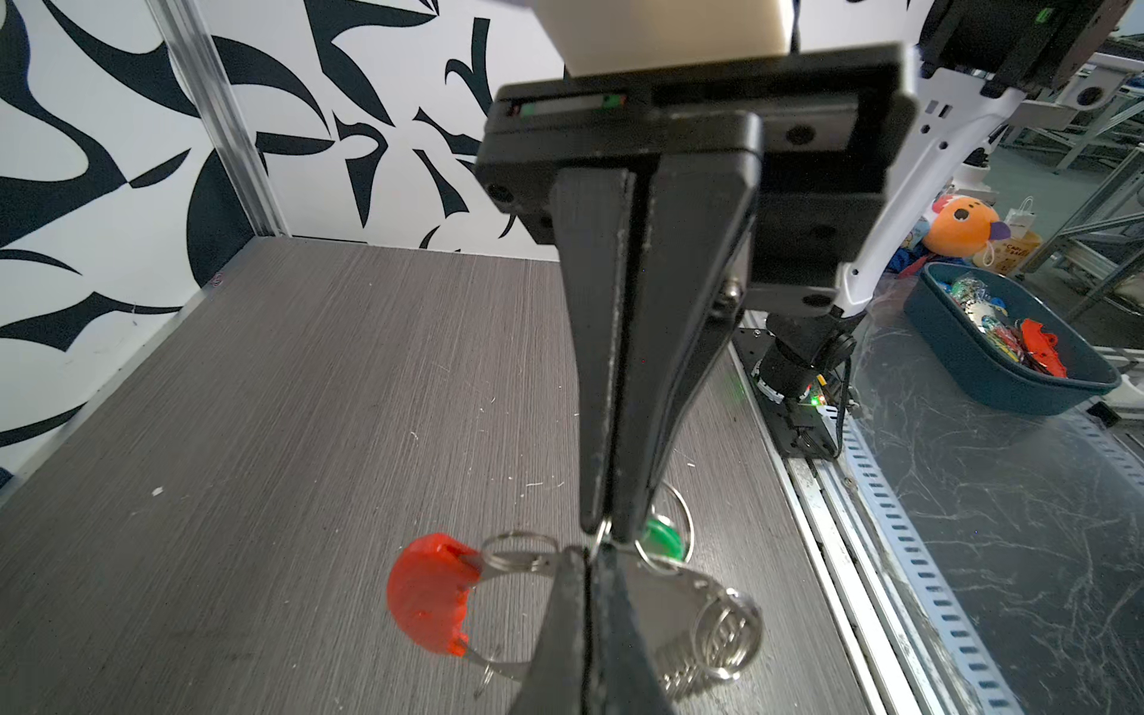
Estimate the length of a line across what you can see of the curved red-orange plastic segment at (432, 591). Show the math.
Real span ≈ 2.7 cm
Edge pixels: (387, 583), (467, 598)
Span in the image = √((467 − 387)² + (598 − 583)²) = 81 px
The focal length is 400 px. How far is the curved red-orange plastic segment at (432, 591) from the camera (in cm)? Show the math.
Depth = focal length × real span ÷ span in the image = 400 × 2.7 ÷ 81 = 13.3 cm
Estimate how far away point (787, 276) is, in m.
0.119
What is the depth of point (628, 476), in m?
0.087
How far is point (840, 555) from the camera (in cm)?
39.2
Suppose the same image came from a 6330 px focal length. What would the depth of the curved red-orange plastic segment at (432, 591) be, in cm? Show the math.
Depth = focal length × real span ÷ span in the image = 6330 × 2.7 ÷ 81 = 211.0 cm
